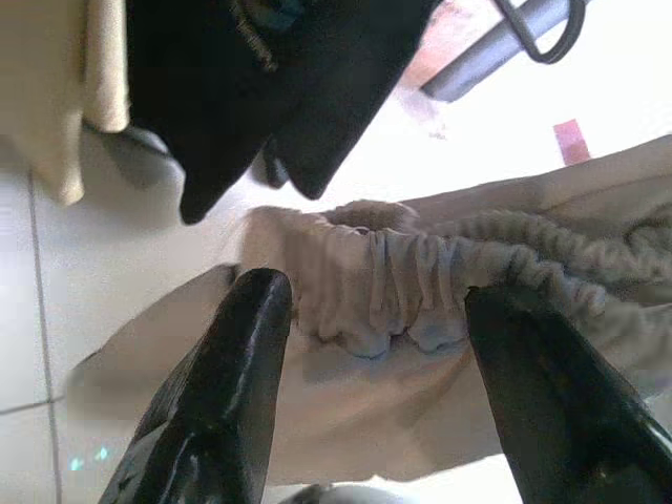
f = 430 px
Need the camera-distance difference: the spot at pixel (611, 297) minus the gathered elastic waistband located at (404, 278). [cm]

Approximately -2.1 centimetres.

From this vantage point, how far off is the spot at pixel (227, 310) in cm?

Somewhere near 8.1 centimetres.

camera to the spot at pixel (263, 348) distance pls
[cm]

Roughly 7.3 centimetres from the viewpoint.

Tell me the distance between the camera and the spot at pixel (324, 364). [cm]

Looks like 11.9 centimetres.

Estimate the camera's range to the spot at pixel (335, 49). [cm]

It's roughly 42.6 centimetres from the lens.

